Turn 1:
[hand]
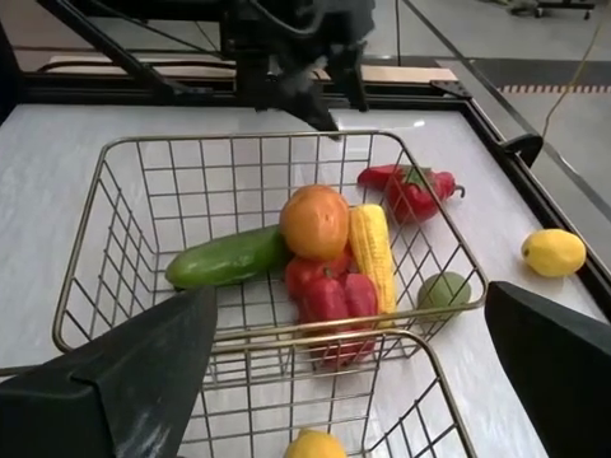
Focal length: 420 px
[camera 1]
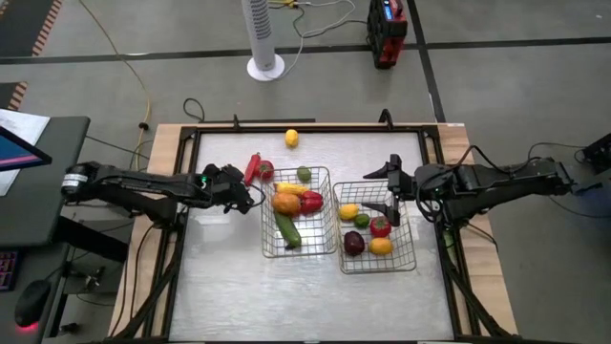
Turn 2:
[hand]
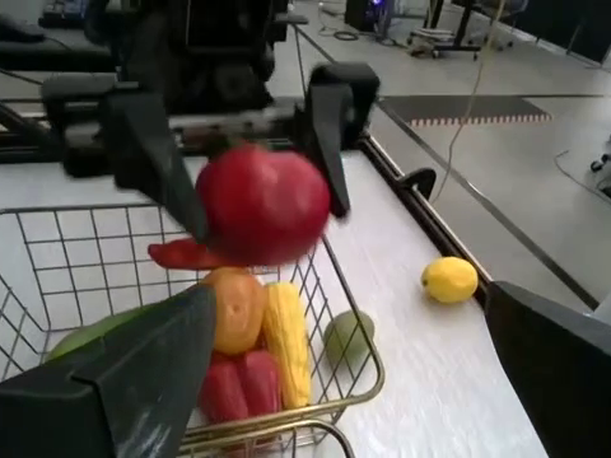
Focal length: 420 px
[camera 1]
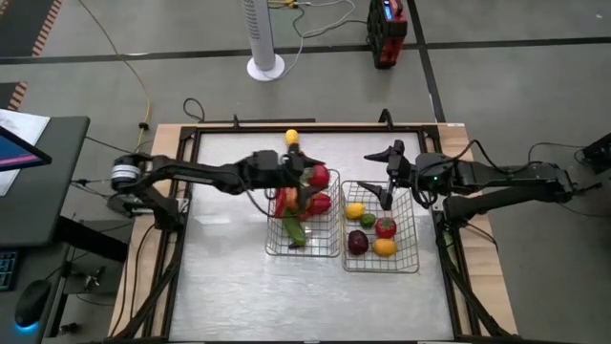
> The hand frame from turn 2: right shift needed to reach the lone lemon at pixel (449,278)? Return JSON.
{"estimate": true}
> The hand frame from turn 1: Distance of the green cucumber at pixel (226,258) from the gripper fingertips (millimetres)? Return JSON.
{"estimate_mm": 294}
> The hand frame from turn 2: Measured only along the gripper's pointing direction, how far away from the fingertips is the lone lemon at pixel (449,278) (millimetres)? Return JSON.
{"estimate_mm": 324}
